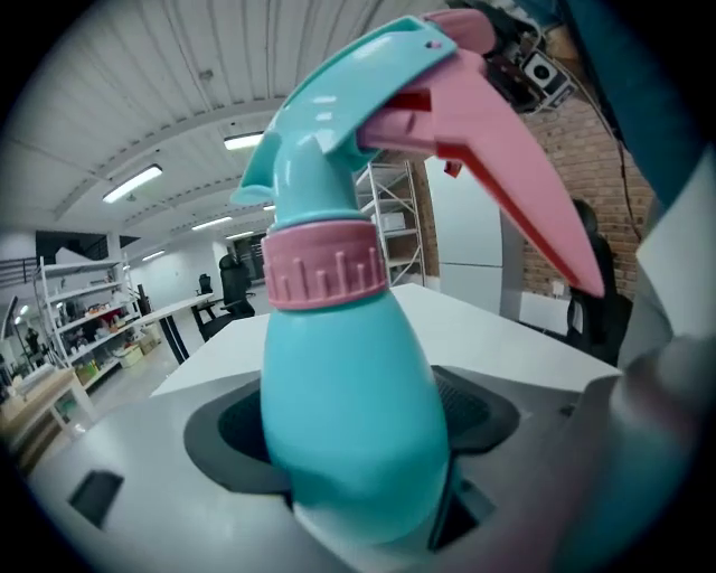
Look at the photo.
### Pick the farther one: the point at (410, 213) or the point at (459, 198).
point at (410, 213)

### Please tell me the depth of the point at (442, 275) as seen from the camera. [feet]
4.4

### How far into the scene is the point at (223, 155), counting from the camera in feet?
6.2

